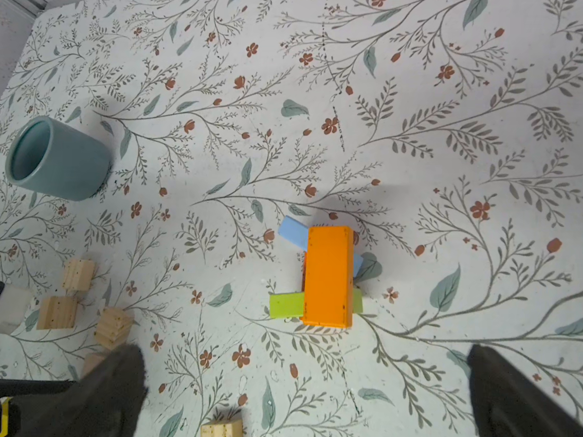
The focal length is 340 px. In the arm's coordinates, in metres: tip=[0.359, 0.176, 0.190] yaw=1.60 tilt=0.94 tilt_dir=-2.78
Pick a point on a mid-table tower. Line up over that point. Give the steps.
Mid-table tower: pixel (329, 276)
Where the gripper would land: (406, 342)
Gap right in the image ≈ -0.034 m
Gap up in the image ≈ 0.037 m
Image right, in the arm's axes = (cos(yaw), sin(yaw)) = (cos(1.60), sin(1.60)) = (-0.029, 1.000)
Image up, in the arm's axes = (-sin(yaw), cos(yaw)) = (-1.000, -0.029)
Move = gap right * image right + gap up * image up = -0.034 * (-0.029, 1.000) + 0.037 * (-1.000, -0.029) = (-0.036, -0.035) m
Goal = tip + move = (0.359, 0.176) + (-0.036, -0.035) = (0.323, 0.141) m
Distance to move = sqrt((-0.036)^2 + (-0.035)^2) = 0.050 m
Already lined up (within 0.02 m)? 0.050 >= 0.02, so no
